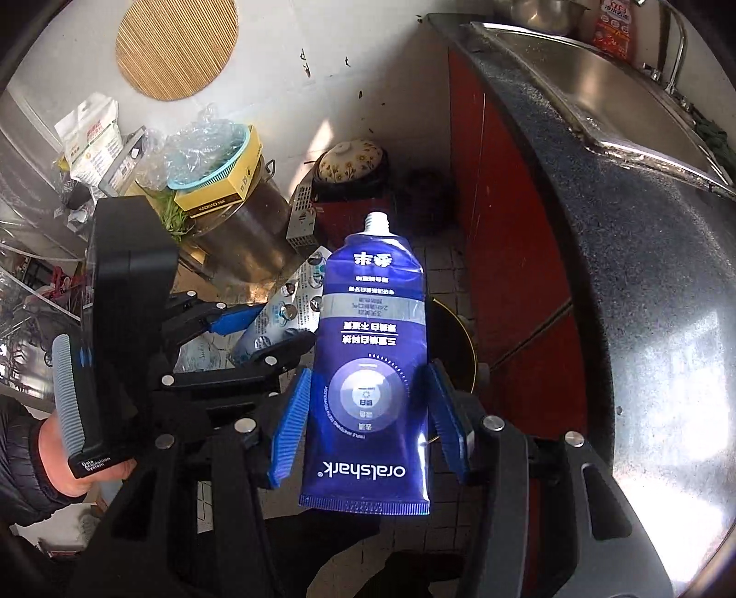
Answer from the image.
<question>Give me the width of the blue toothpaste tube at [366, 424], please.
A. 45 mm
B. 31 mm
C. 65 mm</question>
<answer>A</answer>
